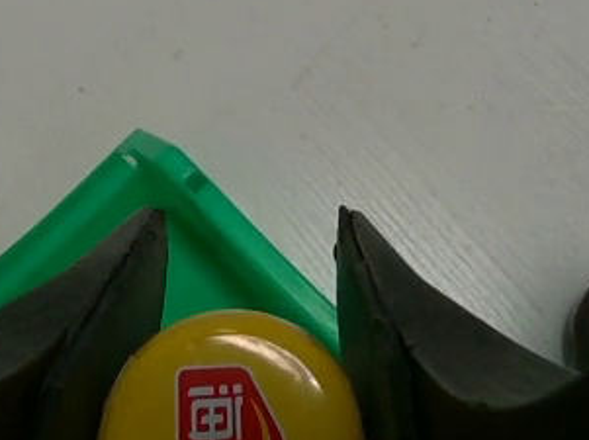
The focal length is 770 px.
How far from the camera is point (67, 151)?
0.374 meters

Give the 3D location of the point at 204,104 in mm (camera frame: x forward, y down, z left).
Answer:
(376, -57, 45)

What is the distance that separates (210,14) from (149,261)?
29.0 centimetres

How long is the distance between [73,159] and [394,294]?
0.300 meters

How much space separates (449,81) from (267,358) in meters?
0.301

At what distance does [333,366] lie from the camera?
98 mm

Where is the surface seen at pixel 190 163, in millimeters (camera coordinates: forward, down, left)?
(291, -22, 40)

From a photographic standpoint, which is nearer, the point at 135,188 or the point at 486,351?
the point at 486,351

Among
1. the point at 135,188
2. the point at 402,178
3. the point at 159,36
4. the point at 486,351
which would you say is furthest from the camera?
the point at 159,36

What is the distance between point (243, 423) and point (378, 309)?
0.069ft

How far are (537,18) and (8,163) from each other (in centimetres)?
27.3

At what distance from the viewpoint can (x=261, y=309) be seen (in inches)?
13.61

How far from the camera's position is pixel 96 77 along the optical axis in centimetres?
38.3

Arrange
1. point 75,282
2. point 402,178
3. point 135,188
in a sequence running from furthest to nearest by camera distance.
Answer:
point 402,178 → point 135,188 → point 75,282

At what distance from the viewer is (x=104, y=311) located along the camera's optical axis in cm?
9.6

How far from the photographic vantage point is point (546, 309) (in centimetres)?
34.1

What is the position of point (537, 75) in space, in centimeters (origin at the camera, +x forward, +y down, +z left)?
(37.0, -7.1, -11.8)

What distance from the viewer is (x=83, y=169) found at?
37.1 cm

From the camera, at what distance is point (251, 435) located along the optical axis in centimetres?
9.2

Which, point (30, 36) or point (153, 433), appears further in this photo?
point (30, 36)

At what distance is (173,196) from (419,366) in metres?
0.259

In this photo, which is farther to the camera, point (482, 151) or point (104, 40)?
point (104, 40)

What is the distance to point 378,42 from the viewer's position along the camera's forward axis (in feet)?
1.247
